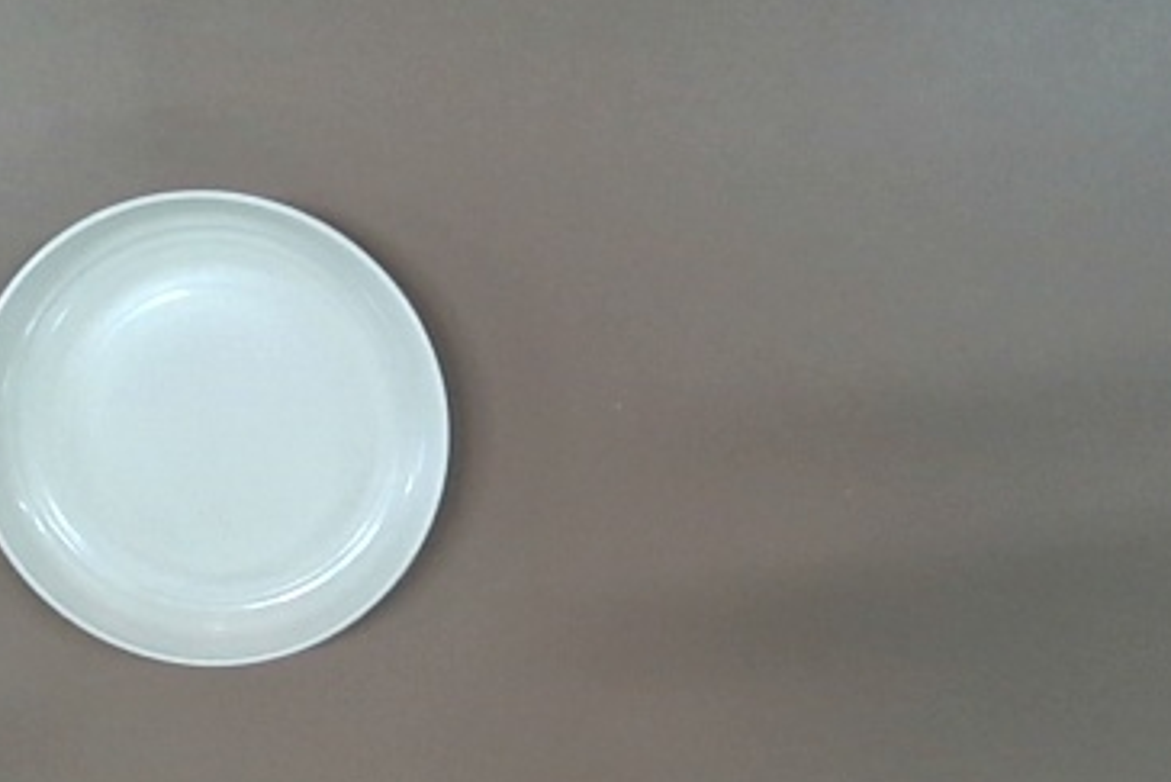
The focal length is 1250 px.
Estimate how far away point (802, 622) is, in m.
0.557
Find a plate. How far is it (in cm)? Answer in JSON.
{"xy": [207, 391], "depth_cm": 52.9}
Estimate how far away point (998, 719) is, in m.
0.568
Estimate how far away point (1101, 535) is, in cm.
54.7
